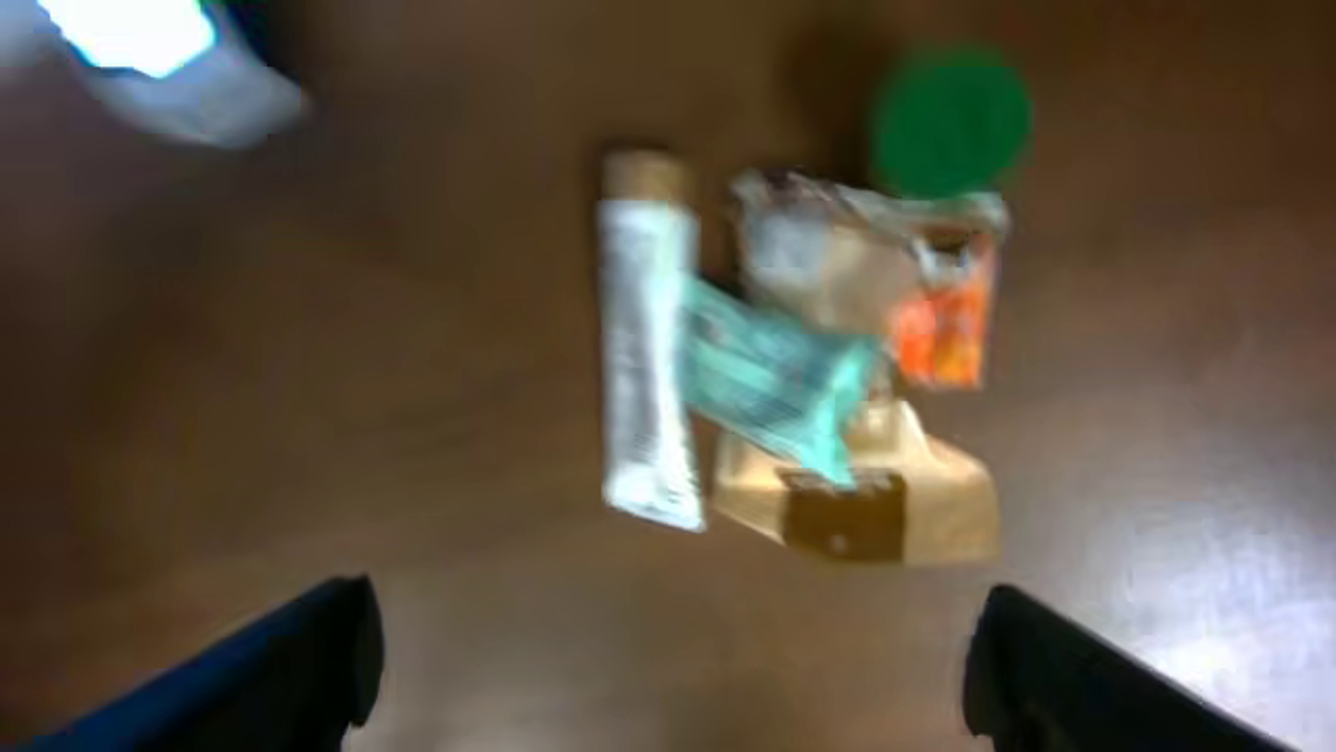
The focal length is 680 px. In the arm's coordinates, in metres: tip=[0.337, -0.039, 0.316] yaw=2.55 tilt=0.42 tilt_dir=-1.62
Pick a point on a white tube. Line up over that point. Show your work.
White tube: at (650, 345)
Where the gripper would land: (777, 406)
Error right in the image ≈ -0.071 m
Error up in the image ≈ 0.029 m
Image right, in the arm's axes = (cos(yaw), sin(yaw)) = (cos(2.55), sin(2.55)) = (-0.830, 0.558)
Image up, in the arm's axes = (-sin(yaw), cos(yaw)) = (-0.558, -0.830)
Move = error right · image right + error up · image up = -0.071 · (-0.830, 0.558) + 0.029 · (-0.558, -0.830) = (0.043, -0.064) m
New position = tip + move = (0.337, -0.039) + (0.043, -0.064) = (0.380, -0.103) m
Length of the move = √(0.043² + (-0.064)²) = 0.077 m
Lined up before the move (within 0.02 m)? 0.077 ≥ 0.02, so no
